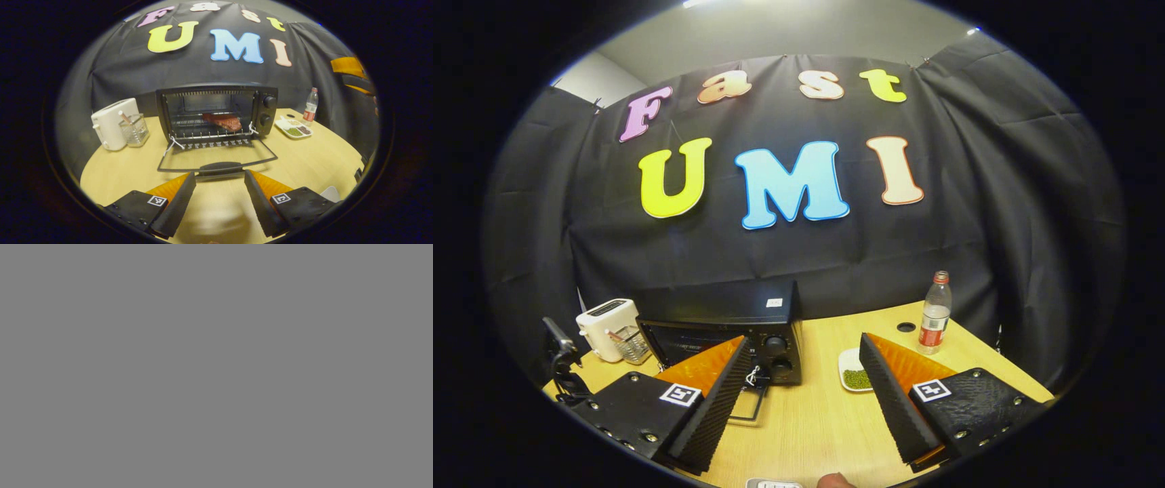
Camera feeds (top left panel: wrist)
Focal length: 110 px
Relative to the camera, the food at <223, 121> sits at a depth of 34 cm.
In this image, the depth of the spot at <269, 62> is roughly 59 cm.
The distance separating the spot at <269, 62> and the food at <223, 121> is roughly 66 cm.
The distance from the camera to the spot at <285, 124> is 44 cm.
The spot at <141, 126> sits 36 cm from the camera.
